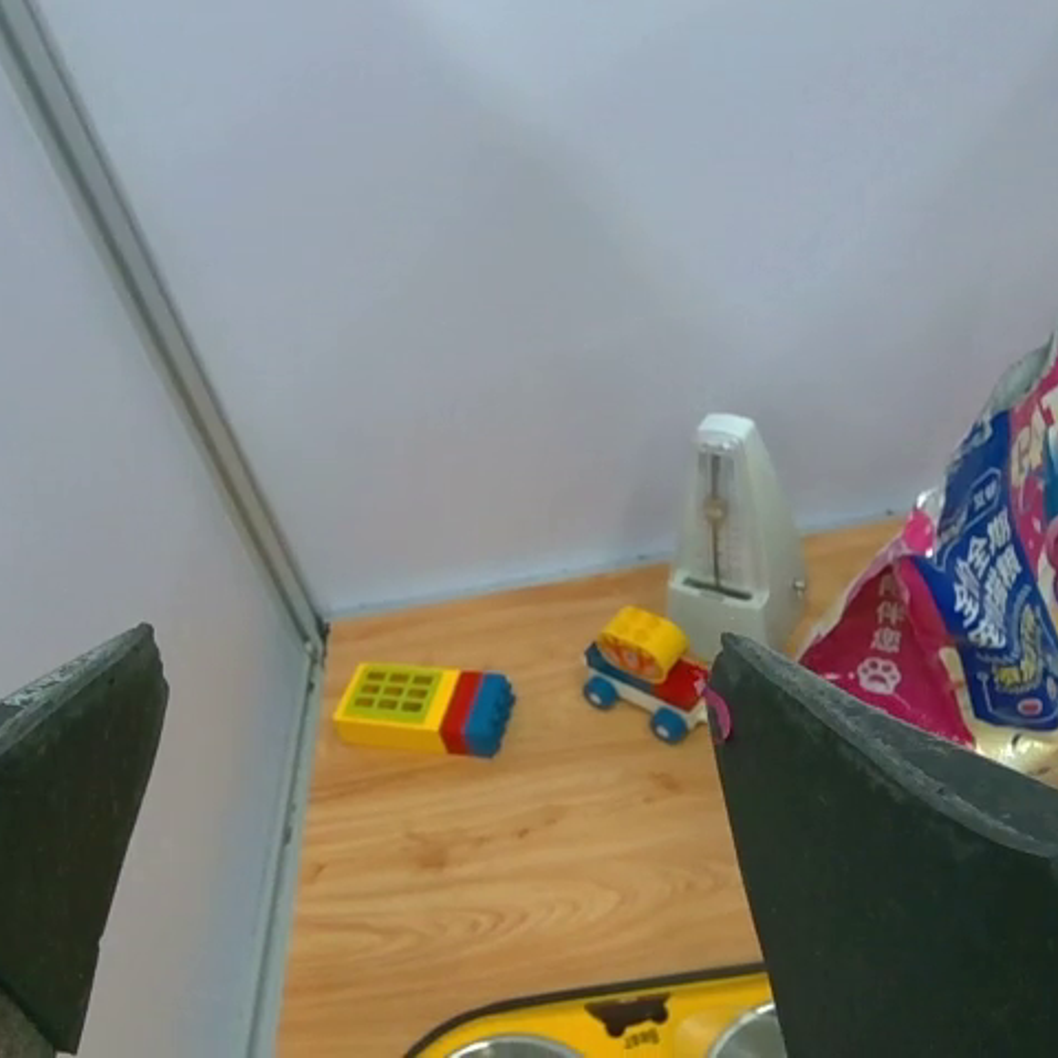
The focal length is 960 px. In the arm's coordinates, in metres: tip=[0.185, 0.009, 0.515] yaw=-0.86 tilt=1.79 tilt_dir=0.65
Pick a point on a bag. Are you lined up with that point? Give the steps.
Bag: pixel (986, 629)
Spot straight below the gripper: below the image
Gap right in the image ≈ 0.208 m
Gap up in the image ≈ 0.242 m
Image right, in the arm's axes = (cos(yaw), sin(yaw)) = (cos(-0.86), sin(-0.86)) = (0.652, -0.758)
Image up, in the arm's axes = (-sin(yaw), cos(yaw)) = (0.758, 0.652)
Move = gap right × image right + gap up × image up = 0.208 × (0.652, -0.758) + 0.242 × (0.758, 0.652) = (0.319, 0.000) m
Goal = tip + move = (0.185, 0.009) + (0.319, 0.000) = (0.504, 0.009) m
Distance to move = √(0.319² + 0.000²) = 0.319 m
Lined up (within 0.02 m)? 0.319 ≥ 0.02, so no
